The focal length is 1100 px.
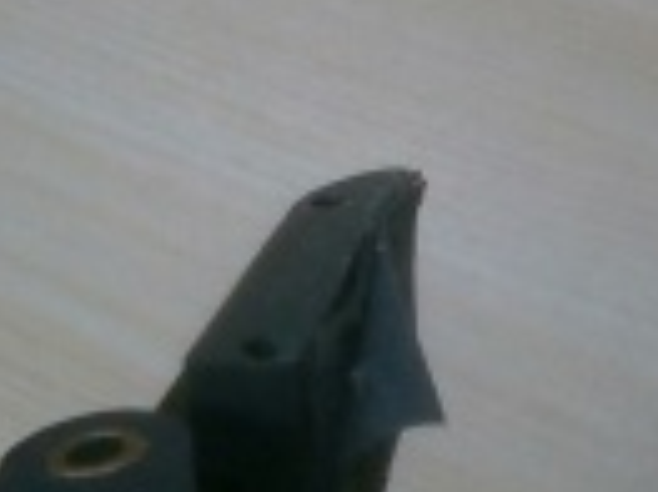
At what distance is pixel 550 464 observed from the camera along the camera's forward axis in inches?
5.91

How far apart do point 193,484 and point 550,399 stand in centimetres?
8.9

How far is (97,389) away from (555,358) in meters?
0.068

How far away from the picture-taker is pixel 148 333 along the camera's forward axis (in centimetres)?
17.5

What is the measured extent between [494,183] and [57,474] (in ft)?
0.352

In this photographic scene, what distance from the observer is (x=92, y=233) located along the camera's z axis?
0.184 metres

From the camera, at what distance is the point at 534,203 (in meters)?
0.164

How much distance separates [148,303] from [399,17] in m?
0.061

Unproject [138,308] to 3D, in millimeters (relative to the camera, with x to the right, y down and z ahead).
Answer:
(-28, 9, 177)

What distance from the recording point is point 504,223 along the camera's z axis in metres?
0.164

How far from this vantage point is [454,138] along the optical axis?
0.172m

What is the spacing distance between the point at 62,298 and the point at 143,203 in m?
0.019

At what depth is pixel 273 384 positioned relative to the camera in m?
0.072

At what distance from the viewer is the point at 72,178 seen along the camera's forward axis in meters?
0.189

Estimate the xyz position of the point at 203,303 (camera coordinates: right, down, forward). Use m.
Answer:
(-0.018, 0.009, 0.174)

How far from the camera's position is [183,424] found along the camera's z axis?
0.072 metres

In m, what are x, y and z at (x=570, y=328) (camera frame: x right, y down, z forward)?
(0.035, 0.012, 0.155)
